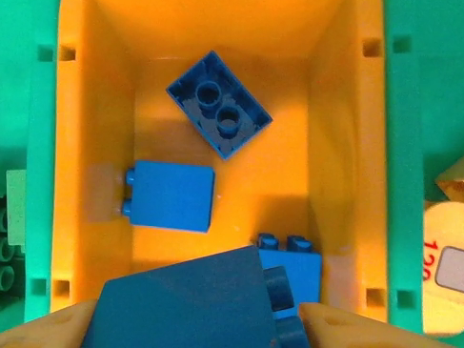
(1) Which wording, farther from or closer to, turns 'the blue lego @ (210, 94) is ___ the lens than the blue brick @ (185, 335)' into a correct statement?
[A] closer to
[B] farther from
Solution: B
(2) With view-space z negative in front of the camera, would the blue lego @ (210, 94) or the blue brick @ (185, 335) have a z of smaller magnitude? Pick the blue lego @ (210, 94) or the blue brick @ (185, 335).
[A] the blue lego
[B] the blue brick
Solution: B
